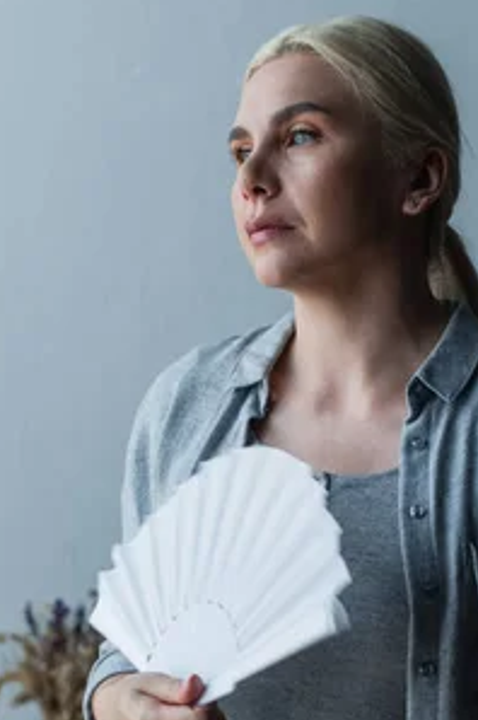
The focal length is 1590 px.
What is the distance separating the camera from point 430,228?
1.31 m

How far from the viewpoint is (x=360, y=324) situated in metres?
1.25

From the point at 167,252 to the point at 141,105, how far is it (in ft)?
0.77

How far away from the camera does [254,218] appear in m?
1.22

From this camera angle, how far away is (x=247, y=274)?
262 centimetres

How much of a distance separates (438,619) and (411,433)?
0.14 m

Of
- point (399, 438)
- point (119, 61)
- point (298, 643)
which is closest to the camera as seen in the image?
point (298, 643)

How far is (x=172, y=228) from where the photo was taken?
2.61 meters

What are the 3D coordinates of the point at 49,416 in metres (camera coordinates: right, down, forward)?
(-0.31, 0.09, 2.61)

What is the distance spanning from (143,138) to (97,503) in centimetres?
59

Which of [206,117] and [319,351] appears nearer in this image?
[319,351]

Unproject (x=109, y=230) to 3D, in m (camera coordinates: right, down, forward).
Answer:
(-0.21, -0.21, 2.60)

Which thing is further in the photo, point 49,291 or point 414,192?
point 49,291

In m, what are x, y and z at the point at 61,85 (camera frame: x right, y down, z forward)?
(-0.28, -0.43, 2.58)

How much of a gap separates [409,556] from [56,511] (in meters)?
1.54

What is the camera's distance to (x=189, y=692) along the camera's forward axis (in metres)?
1.08

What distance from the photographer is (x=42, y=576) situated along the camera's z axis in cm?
261

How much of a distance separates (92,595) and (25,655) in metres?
0.15

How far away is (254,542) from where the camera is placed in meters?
1.11

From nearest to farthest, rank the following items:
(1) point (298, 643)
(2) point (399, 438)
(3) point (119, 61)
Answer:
(1) point (298, 643) → (2) point (399, 438) → (3) point (119, 61)

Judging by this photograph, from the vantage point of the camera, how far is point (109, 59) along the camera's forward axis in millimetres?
2588

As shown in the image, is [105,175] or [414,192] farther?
[105,175]

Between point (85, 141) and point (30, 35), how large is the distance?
0.60ft
